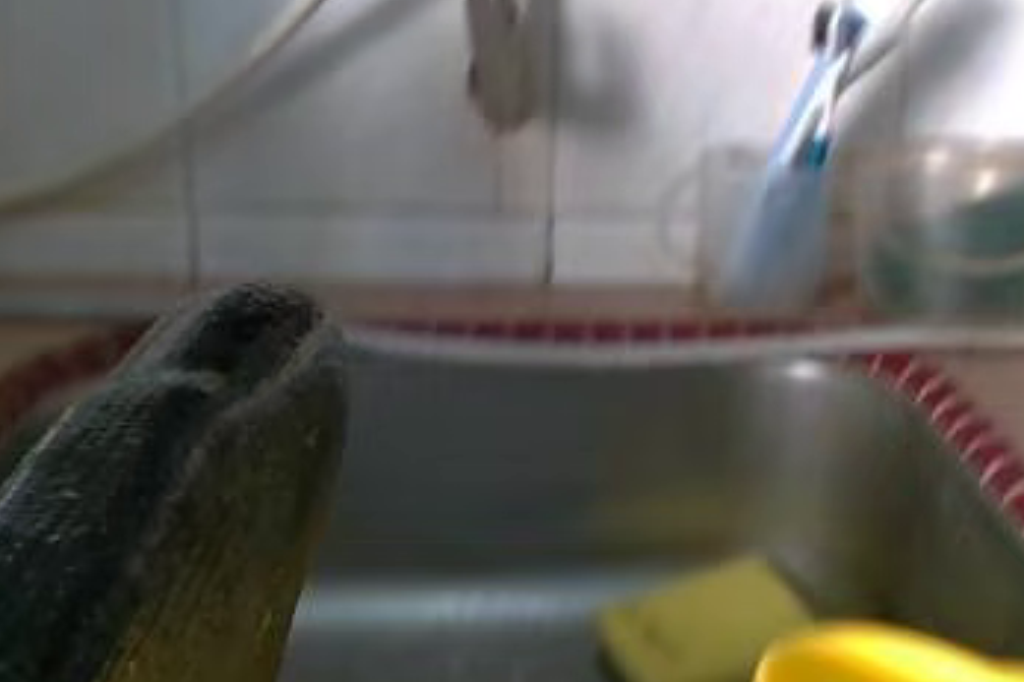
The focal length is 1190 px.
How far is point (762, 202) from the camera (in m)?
0.60
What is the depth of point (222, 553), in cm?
7.3
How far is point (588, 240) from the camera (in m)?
0.66
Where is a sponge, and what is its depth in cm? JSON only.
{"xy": [689, 642], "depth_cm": 56.4}
